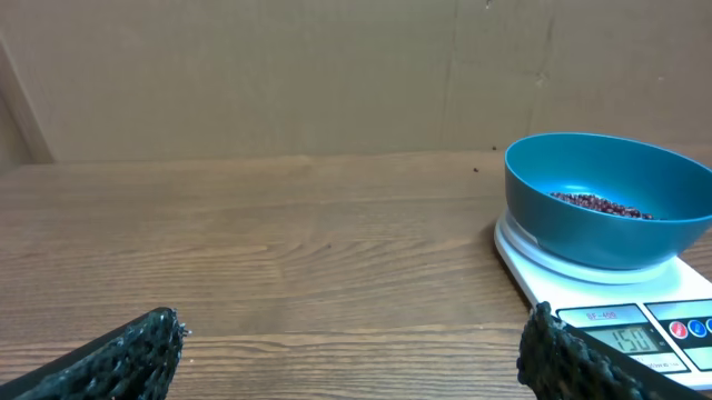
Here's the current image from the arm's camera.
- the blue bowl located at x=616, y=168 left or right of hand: Right.
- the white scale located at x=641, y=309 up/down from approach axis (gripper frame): 12.9 cm down.
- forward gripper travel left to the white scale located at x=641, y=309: 14.6 cm.
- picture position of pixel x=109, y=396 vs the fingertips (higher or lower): Lower.
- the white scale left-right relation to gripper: Right.
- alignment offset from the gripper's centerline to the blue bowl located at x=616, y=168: 27.1 cm right / 6.1 cm down.
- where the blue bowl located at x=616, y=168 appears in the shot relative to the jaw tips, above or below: Above.
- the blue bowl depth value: 37.3 cm.
